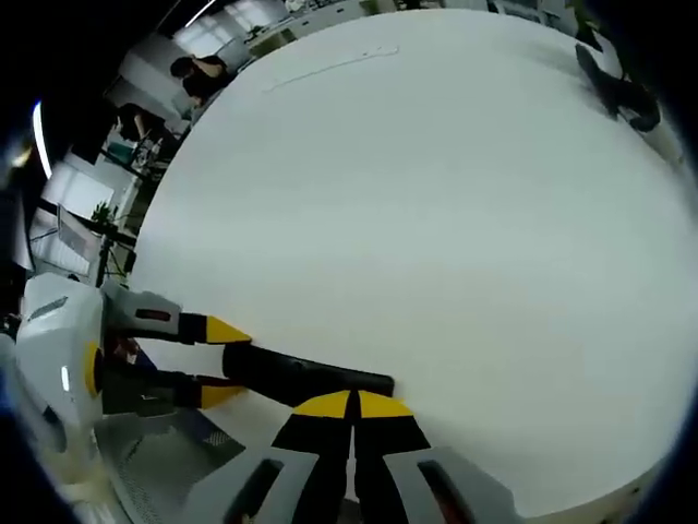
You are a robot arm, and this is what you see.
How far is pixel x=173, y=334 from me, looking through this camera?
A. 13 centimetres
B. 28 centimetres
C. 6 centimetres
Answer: A. 13 centimetres
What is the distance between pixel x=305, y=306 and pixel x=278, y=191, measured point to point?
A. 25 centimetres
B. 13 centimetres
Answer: B. 13 centimetres
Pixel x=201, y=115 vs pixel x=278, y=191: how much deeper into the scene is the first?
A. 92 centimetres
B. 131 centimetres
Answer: A. 92 centimetres
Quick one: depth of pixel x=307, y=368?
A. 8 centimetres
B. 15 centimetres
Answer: B. 15 centimetres
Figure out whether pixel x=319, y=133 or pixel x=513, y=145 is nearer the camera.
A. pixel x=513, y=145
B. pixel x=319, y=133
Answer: A. pixel x=513, y=145
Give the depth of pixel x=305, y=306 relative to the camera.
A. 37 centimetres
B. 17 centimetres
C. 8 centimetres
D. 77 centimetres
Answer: B. 17 centimetres
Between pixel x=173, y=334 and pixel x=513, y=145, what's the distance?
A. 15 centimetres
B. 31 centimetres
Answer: B. 31 centimetres
